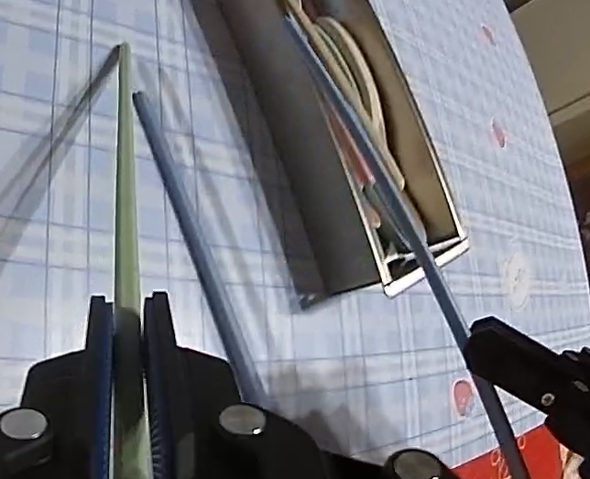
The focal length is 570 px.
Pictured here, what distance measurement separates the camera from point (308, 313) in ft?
0.896

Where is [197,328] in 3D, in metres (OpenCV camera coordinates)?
(-0.038, 0.036, 0.225)

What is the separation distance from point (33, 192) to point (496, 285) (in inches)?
14.11

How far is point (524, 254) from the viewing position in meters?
0.493

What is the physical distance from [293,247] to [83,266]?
111 mm

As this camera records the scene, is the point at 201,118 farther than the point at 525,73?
No

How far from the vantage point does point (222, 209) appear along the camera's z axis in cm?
25.1

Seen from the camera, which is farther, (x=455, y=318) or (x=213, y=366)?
(x=455, y=318)

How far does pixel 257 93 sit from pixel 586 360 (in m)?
0.208

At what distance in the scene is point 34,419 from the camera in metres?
0.074

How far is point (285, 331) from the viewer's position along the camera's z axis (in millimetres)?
260

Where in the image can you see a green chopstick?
(126, 194)

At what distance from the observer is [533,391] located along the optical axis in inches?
7.75

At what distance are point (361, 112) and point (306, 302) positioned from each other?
10.8 cm

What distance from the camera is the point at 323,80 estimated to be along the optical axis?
253 millimetres

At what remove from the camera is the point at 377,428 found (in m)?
0.292

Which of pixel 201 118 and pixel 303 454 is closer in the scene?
pixel 303 454

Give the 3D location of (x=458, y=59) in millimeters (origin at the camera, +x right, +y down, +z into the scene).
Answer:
(165, -162, 509)
